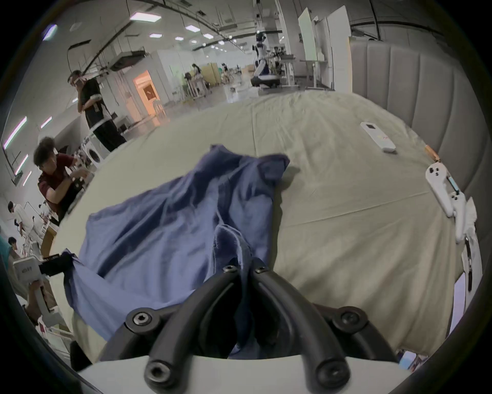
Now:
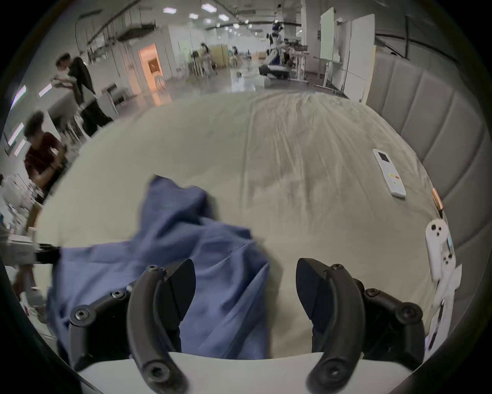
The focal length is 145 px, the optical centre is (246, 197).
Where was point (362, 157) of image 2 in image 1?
[351, 130]
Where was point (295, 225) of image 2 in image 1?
[303, 178]
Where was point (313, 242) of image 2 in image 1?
[321, 187]
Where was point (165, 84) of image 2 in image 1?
[164, 108]
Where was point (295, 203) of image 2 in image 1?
[300, 165]
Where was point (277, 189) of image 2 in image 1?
hidden
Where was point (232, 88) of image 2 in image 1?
[228, 102]
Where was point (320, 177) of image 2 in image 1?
[317, 147]
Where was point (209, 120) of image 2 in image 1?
[217, 124]
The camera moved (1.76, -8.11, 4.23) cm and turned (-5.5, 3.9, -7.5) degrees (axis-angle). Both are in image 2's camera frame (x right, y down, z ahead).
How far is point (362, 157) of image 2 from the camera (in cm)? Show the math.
Match in image 1: (351, 130)
Lens distortion: too large to triangulate
Depth ≈ 26.2 cm
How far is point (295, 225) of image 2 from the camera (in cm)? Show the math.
Match in image 1: (303, 178)
Lens distortion: small
Corrected for the turn = (303, 178) rotated by (5.5, -3.9, 7.5) degrees = (295, 171)
Parallax in y = 171 − 225 = -54 px
Pixels from centre = 171 − 197 = -26 px
Depth = (focal length × move down − pixels from centre × move ahead) / parallax = (145 × (-8.11) − (-26) × 4.23) / (-54) = (-1175.95 − (-109.98)) / (-54) = -1065.97 / (-54) = 19.7 cm
